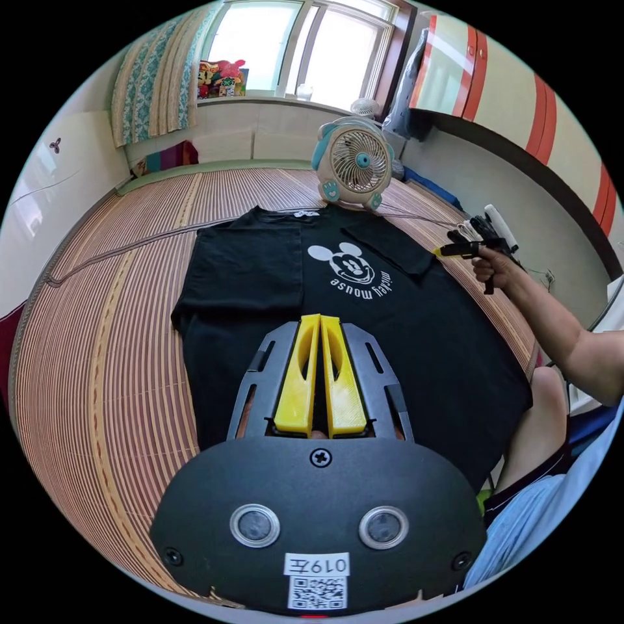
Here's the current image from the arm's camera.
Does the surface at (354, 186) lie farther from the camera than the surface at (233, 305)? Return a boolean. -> true
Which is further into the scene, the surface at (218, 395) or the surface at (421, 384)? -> the surface at (421, 384)
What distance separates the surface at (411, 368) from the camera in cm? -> 28.4cm
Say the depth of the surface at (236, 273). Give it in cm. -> 32.6cm
